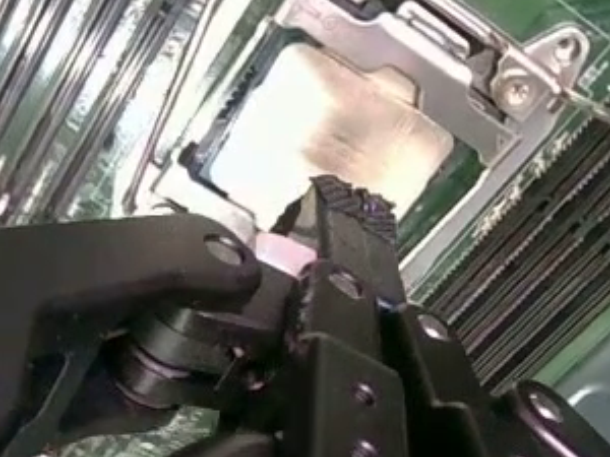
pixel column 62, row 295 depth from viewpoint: 8.5 cm.
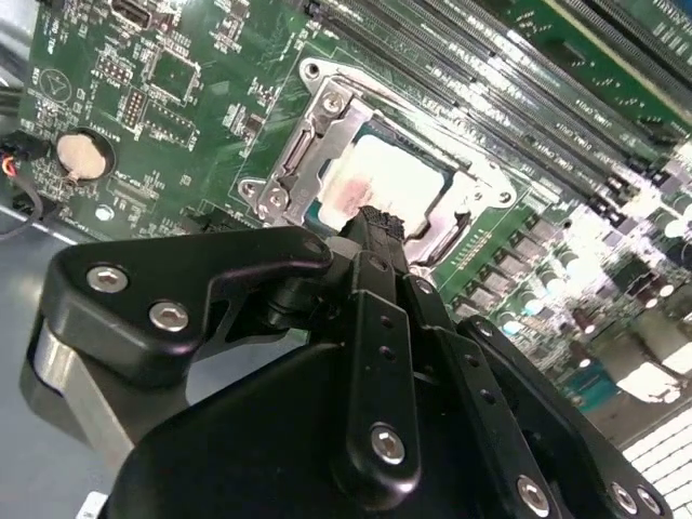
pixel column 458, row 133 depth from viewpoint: 16.8 cm.
